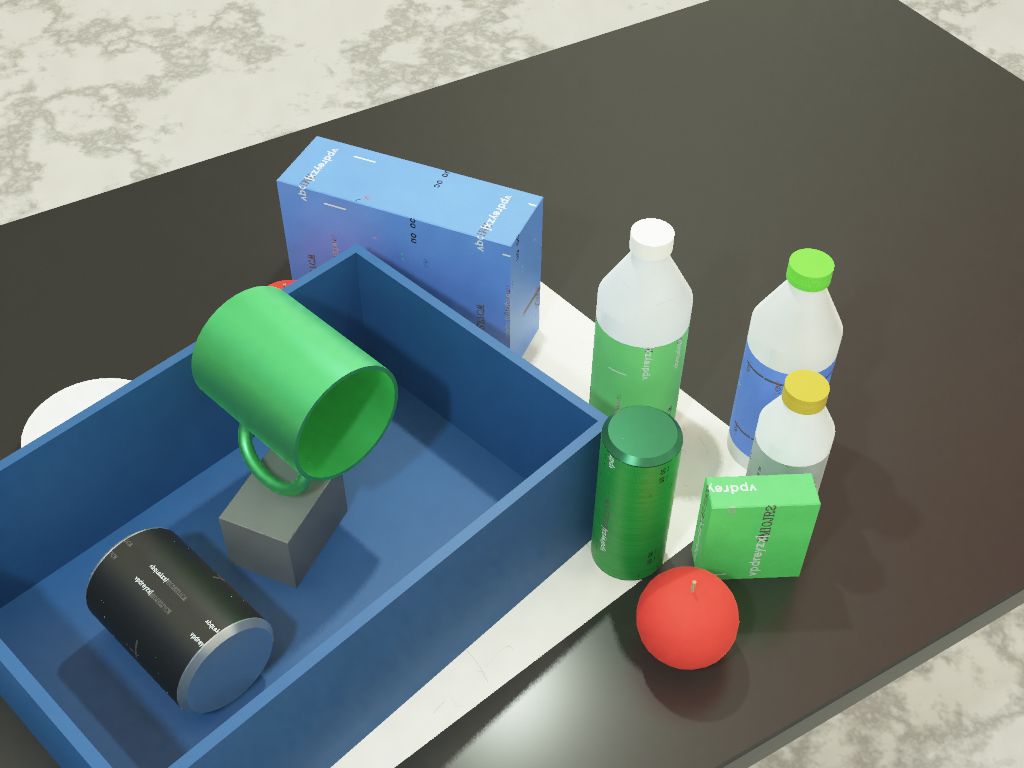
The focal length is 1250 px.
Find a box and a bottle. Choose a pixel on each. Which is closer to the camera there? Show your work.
Box: pixel (420, 231), depth ≈ 94.8 cm
Bottle: pixel (785, 343), depth ≈ 86.0 cm
Comparison: 86.0 < 94.8
Closer to the camera: bottle
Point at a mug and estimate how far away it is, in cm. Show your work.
Position in the image: (284, 382)
Edge pixels: (200, 332), (364, 456)
Apparent size = √((364 − 200)² + (456 − 332)²) = 206 px
Physical size ≈ 13.8 cm
Distance from the camera = focal length × physical size ÷ apparent size = 1250 × 13.8 ÷ 206 = 83.7 cm
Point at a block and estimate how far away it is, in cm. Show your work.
Position in the image: (281, 524)
Edge pixels: (240, 488), (325, 544)
Apparent size = √((325 − 240)² + (544 − 488)²) = 102 px
Physical size ≈ 7.4 cm
Distance from the camera = focal length × physical size ÷ apparent size = 1250 × 7.4 ÷ 102 = 90.7 cm
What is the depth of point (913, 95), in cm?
131.3
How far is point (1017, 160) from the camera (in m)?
1.236
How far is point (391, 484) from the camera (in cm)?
94.3
